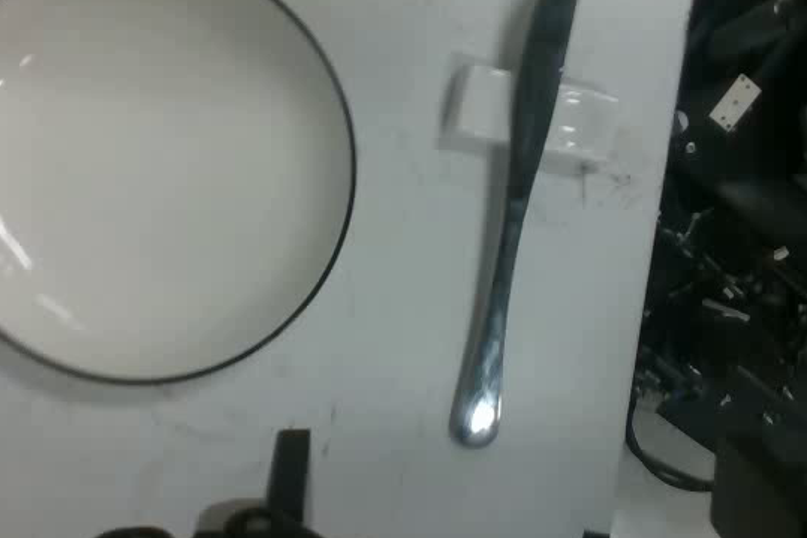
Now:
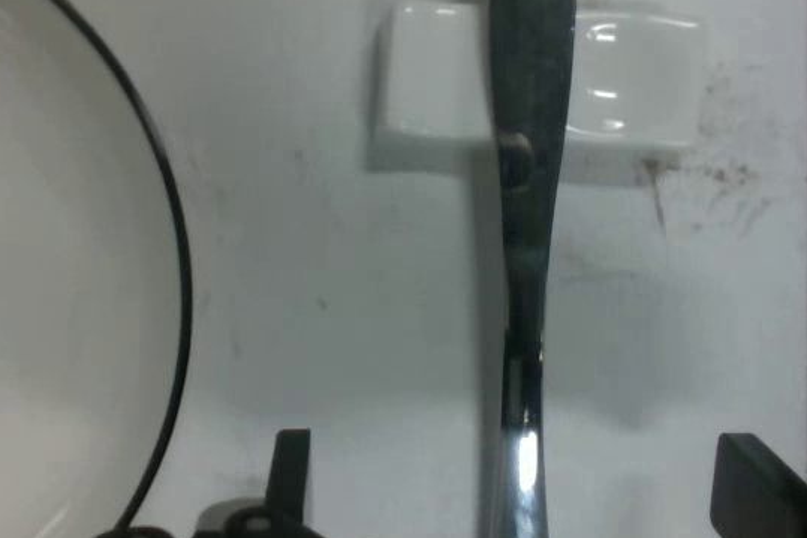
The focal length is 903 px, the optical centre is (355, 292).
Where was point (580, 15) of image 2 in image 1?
[561, 86]
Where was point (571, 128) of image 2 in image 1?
[548, 142]
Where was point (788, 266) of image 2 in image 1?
[644, 231]
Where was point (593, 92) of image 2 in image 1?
[562, 126]
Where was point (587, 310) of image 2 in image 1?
[540, 239]
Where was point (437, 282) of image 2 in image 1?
[466, 213]
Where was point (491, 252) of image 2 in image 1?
[496, 201]
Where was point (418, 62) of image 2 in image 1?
[477, 96]
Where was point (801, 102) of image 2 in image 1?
[664, 147]
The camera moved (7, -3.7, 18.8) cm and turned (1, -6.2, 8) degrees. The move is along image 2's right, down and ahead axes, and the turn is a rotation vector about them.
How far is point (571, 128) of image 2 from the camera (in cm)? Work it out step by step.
In image 1: (548, 142)
Lens distortion: small
Corrected for the turn = (548, 142) rotated by (-1, 6.2, -8) degrees = (629, 121)
Disparity in x = 629 − 571 = 58 px
Pixels from centre = 629 − 355 = 274 px
Depth = (focal length × move right − pixels from centre × move ahead) / disparity = (903 × 7 − 274 × 18.8) / 58 = (6321 − 5151.2) / 58 = 1169.8 / 58 = 20.2 cm
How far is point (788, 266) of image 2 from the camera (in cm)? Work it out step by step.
In image 1: (644, 231)
Lens distortion: small
Corrected for the turn = (644, 231) rotated by (-1, 6.2, -8) degrees = (744, 196)
Disparity in y = 196 − 266 = -70 px
Pixels from centre = 196 − 292 = -96 px
Depth = (focal length × move down − pixels from centre × move ahead) / disparity = (903 × (-3.7) − (-96) × 18.8) / (-70) = (-3341.1 − (-1804.8)) / (-70) = -1536.3 / (-70) = 21.9 cm
